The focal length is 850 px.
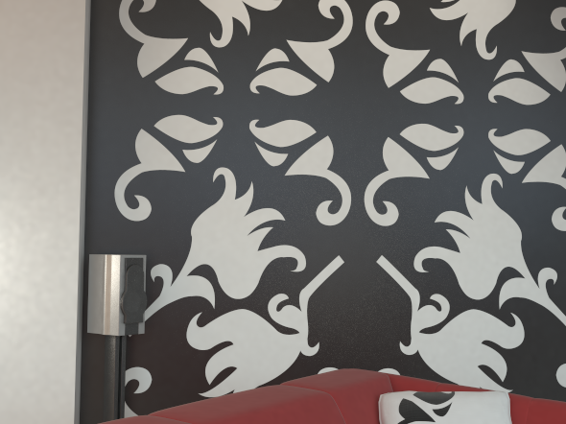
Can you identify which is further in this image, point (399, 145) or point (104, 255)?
point (399, 145)

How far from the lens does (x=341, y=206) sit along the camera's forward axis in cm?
383

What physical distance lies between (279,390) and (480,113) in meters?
2.00

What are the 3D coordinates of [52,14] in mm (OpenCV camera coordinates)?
(-954, -816, 3514)

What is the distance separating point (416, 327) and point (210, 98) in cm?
139

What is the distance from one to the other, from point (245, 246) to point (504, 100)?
1384mm

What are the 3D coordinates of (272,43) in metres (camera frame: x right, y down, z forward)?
(-0.05, -0.76, 3.83)

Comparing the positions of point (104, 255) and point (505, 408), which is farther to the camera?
point (104, 255)

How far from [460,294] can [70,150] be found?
1.84 m

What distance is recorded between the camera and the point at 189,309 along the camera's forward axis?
12.2 feet

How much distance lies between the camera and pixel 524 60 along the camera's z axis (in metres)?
3.97

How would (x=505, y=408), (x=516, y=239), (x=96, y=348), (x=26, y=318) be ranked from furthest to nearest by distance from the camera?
(x=516, y=239) > (x=96, y=348) > (x=26, y=318) > (x=505, y=408)

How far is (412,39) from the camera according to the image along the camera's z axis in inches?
154

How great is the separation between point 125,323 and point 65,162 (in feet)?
2.31

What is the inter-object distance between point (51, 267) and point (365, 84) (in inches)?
62.9

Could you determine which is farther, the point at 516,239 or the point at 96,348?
the point at 516,239

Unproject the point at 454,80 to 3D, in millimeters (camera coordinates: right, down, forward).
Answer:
(792, -610, 3922)

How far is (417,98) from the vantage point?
12.8ft

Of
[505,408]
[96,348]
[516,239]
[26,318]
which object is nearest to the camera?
[505,408]

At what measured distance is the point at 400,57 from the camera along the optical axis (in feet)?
12.8

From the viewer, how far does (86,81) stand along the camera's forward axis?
3.65 m

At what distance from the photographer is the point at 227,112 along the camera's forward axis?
379 cm

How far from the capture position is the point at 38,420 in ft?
11.3
